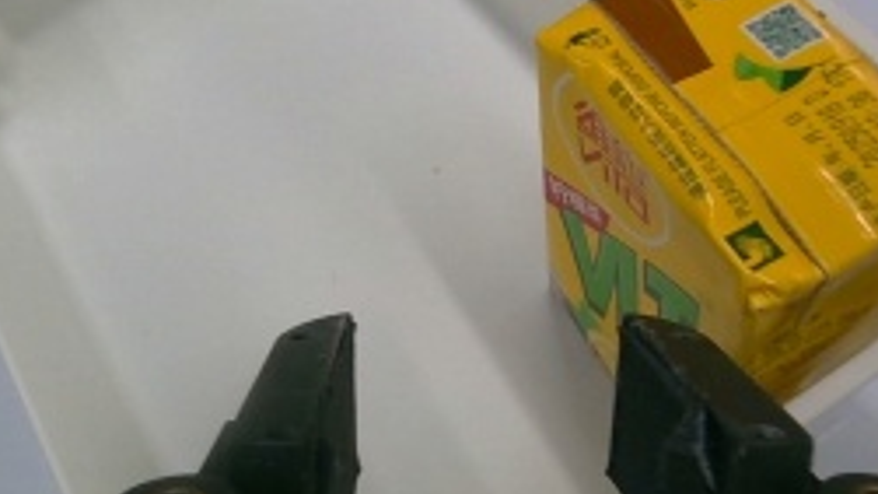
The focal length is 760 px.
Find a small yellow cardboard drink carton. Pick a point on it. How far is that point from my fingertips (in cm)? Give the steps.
Where the fingertips would meet: at (503, 397), depth ≈ 11.2 cm
Small yellow cardboard drink carton: at (732, 159), depth ≈ 11.6 cm
Forward = object depth − fingertip depth = 11.6 − 11.2 = 0.4 cm
Right of the fingertips ≈ 3.6 cm
Down from the fingertips ≈ -3.6 cm
Distance = √(forward² + right² + down²) = √(0.4² + 3.6² + (-3.6)²) = 5.1 cm
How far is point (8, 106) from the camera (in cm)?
28.3
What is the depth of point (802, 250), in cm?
11.0
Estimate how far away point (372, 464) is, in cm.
21.8
